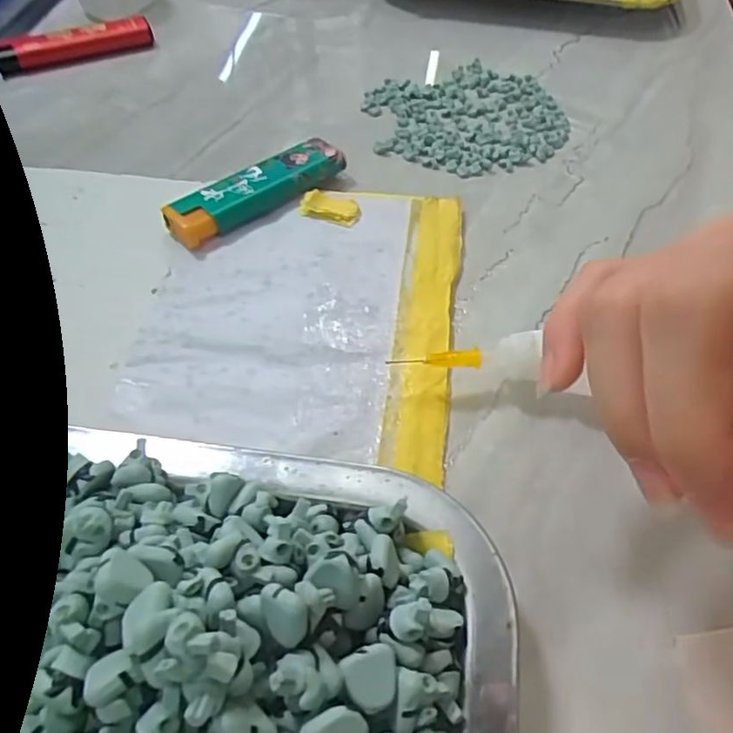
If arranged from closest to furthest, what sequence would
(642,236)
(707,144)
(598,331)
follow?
(598,331)
(642,236)
(707,144)

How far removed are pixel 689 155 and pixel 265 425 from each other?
0.236 m

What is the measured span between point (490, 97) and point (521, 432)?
0.639ft

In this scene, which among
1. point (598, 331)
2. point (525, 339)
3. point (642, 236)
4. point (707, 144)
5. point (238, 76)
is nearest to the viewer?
point (598, 331)

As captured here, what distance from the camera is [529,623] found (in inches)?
6.70

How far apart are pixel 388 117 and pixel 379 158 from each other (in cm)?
3.2

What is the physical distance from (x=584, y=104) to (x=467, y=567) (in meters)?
0.256

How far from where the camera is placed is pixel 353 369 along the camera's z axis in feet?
0.716

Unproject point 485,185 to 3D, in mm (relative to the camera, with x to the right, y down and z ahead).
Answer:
(53, -81, 283)

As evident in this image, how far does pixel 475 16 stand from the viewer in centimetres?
36.9

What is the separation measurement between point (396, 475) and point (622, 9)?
1.066 ft

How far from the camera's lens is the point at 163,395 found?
21.2 centimetres

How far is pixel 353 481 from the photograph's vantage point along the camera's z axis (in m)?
0.177

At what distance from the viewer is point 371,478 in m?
0.178

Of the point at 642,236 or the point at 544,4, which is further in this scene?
the point at 544,4

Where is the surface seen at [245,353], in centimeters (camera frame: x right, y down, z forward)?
(-4.2, -0.4, 22.2)

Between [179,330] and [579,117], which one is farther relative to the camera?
[579,117]

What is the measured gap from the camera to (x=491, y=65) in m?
0.338

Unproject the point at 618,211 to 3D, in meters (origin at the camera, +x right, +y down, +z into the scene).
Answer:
(0.109, -0.067, 0.273)

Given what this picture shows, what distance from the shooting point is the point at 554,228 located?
0.266m

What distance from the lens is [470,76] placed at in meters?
0.331

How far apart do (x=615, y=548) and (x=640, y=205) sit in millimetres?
161

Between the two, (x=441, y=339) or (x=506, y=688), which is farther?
(x=441, y=339)
